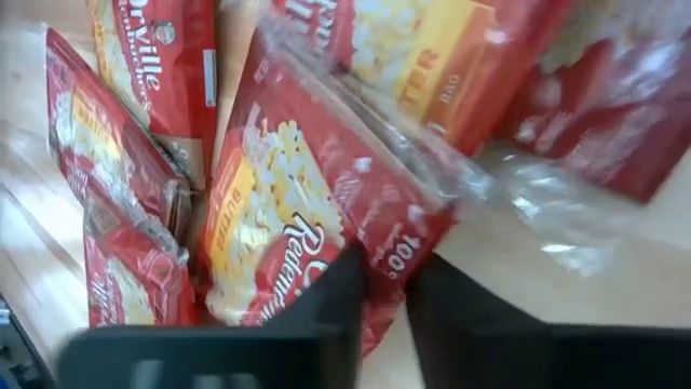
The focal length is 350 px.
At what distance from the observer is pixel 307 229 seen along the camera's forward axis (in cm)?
11.7

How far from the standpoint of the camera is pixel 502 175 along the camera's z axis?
10.6 centimetres

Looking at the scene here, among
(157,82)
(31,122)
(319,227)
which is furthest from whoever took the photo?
(31,122)

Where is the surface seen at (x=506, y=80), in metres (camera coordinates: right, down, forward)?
(0.038, -0.028, 0.085)

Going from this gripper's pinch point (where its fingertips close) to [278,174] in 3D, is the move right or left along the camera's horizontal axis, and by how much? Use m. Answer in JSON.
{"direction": "left", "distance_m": 0.036}

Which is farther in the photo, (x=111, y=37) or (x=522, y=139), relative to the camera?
(x=111, y=37)

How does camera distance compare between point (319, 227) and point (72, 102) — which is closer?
point (319, 227)

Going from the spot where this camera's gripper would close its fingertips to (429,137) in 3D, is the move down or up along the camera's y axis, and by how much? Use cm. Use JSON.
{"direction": "up", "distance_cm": 3.3}

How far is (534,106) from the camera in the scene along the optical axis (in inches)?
3.76

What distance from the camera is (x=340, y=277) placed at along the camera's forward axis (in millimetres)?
79

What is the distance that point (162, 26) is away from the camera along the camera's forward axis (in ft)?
0.585

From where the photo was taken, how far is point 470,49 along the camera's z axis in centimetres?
8.7

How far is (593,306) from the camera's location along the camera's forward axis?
0.097 m

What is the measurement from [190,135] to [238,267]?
81 mm

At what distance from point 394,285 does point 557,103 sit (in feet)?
0.213

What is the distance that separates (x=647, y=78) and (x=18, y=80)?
51.7 cm

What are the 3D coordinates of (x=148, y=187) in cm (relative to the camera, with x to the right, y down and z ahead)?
(-11.6, -0.5, 20.1)

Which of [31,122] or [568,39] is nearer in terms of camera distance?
[568,39]

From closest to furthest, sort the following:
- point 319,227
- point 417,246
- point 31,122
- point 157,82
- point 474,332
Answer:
point 474,332, point 417,246, point 319,227, point 157,82, point 31,122

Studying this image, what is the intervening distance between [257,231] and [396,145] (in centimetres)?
7.7

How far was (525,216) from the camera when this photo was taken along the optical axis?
0.344ft

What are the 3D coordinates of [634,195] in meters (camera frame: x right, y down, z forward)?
(0.072, 0.000, 0.087)

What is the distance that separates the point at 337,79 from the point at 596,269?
0.092 metres

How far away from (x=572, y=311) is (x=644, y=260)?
0.074 ft

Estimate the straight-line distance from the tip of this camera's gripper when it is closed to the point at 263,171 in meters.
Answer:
0.055

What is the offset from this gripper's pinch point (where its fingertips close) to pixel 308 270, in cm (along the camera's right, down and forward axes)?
(-2.4, 0.7, 0.9)

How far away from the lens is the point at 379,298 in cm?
9.2
